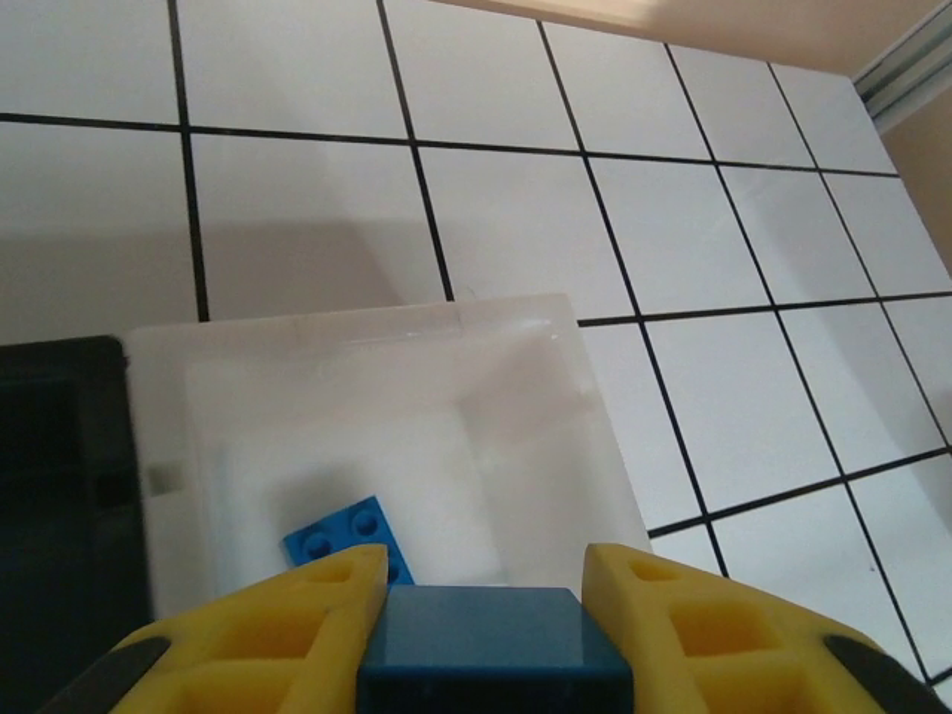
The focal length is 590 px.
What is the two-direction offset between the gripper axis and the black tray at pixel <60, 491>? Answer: Move the gripper 0.115 m left and 0.031 m down.
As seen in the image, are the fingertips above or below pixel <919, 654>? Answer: In the image, the fingertips are above pixel <919, 654>.
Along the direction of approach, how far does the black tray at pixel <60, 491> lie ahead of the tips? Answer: Roughly 0.057 m.
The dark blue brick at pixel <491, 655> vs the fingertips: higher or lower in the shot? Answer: The dark blue brick at pixel <491, 655> is lower in the shot.
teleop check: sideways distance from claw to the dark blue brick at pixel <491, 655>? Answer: About 0.001 m right, I think.
